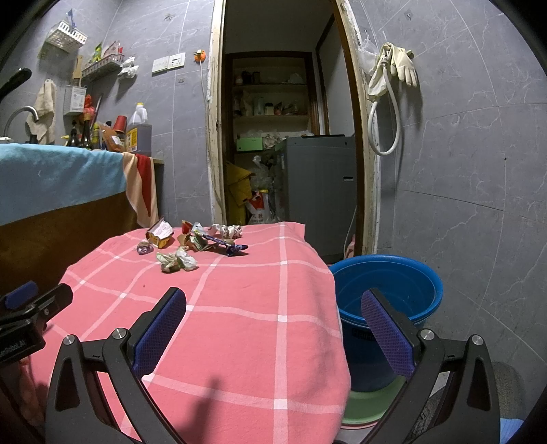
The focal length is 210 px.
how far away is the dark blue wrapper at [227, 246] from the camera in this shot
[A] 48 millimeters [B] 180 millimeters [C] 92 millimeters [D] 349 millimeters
D
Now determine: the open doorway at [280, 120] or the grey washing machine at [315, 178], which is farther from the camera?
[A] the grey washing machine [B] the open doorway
B
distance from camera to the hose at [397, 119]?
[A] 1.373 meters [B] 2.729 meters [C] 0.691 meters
C
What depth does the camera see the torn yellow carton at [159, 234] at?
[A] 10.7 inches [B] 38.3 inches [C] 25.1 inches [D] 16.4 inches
D
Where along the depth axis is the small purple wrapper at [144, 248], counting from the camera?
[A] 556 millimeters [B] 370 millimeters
B
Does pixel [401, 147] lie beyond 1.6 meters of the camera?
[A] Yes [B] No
B
